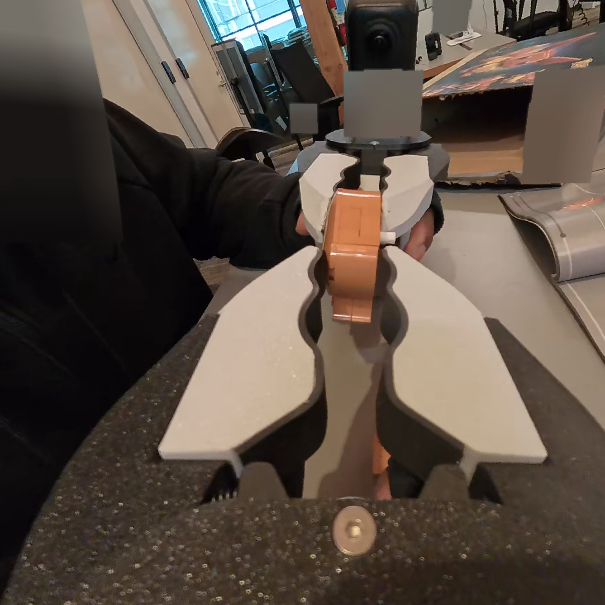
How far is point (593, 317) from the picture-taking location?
19.8 centimetres

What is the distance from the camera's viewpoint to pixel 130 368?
1.008 feet

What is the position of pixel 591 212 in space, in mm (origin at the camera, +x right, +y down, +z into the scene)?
(193, -59, 215)

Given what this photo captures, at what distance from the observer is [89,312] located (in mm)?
283

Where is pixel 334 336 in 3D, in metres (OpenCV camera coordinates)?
(0.027, 0.026, 0.288)

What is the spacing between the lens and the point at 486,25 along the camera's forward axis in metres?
3.815

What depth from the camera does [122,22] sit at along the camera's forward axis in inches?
107.14

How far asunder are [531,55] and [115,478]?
2.035ft

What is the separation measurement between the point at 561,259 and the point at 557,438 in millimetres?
200

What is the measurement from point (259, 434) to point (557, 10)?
4.941 m

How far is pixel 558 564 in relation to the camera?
45 millimetres

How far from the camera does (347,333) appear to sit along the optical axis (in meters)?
0.284

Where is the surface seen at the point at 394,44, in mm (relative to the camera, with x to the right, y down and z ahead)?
(59, -163, 213)

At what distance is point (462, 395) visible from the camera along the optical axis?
0.071 m

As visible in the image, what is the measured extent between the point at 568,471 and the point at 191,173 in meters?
0.440

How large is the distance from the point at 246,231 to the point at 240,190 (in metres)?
0.048

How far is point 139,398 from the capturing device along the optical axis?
0.078 metres

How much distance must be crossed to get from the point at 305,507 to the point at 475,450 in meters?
0.031
